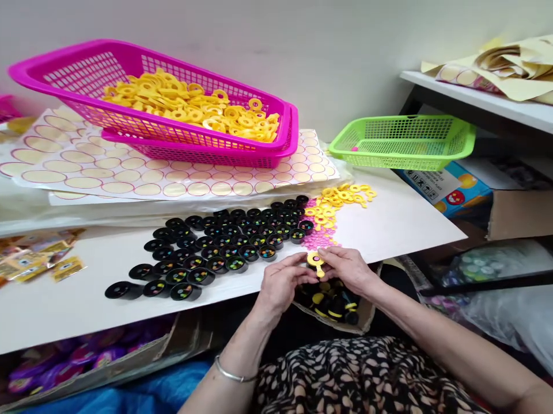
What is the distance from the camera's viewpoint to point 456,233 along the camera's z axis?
0.365m

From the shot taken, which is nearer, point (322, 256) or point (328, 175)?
point (322, 256)

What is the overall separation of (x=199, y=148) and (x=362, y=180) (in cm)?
43.0

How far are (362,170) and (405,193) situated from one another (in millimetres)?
157

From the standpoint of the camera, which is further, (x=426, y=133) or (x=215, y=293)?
(x=426, y=133)

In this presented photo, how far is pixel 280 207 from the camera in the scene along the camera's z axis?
16.74 inches

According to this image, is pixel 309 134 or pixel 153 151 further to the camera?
pixel 309 134

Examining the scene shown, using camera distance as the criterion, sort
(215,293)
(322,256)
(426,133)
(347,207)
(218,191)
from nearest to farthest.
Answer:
(322,256) → (215,293) → (218,191) → (347,207) → (426,133)

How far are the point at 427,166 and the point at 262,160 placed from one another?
0.427m

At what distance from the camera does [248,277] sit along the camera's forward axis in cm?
35.7

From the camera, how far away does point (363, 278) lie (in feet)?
0.830

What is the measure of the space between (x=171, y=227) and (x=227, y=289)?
198 mm

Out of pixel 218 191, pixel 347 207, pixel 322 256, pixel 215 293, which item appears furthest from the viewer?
pixel 347 207

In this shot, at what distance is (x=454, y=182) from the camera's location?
1.439ft

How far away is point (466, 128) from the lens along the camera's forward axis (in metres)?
0.377

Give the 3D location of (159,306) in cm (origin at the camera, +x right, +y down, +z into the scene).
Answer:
(-18.7, 21.7, 34.5)

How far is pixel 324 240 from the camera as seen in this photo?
38.7 cm

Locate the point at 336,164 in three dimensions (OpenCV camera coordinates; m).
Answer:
(0.163, -0.152, 0.473)

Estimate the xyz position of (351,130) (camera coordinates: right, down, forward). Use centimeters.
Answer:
(26.0, -35.2, 59.4)

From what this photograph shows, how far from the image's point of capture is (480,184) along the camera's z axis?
37.4 cm

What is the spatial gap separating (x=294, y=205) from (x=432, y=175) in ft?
1.565

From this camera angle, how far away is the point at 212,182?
41.1cm

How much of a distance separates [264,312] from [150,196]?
1.116 feet
